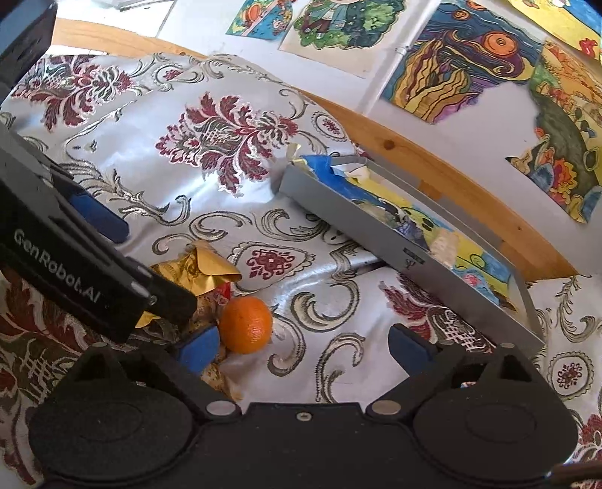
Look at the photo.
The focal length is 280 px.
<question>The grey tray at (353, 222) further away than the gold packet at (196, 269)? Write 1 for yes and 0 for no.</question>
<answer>1</answer>
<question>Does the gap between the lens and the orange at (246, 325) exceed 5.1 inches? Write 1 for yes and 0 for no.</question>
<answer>1</answer>
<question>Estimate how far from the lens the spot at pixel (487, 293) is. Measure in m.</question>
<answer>That's 0.25 meters.</answer>
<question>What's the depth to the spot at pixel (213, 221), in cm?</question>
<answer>It's 27 centimeters away.</answer>
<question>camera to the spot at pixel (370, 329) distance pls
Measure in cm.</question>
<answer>About 22 centimeters.</answer>
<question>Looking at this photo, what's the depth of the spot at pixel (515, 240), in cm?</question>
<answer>The depth is 40 centimeters.</answer>
